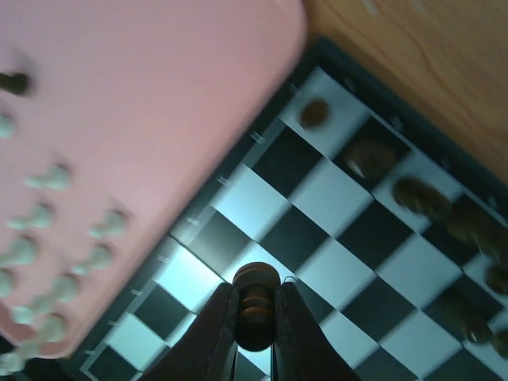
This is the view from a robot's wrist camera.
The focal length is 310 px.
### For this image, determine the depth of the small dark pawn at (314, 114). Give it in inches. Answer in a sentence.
The camera sees the small dark pawn at (314, 114) at a depth of 6.5 inches.

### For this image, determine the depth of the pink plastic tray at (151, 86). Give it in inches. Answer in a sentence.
The camera sees the pink plastic tray at (151, 86) at a depth of 7.5 inches.

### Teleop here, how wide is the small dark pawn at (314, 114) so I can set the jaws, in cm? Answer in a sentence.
The estimated width of the small dark pawn at (314, 114) is 1.8 centimeters.

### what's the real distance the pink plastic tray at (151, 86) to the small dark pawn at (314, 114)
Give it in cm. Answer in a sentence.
The 3D distance between the pink plastic tray at (151, 86) and the small dark pawn at (314, 114) comes to 10.2 centimeters.

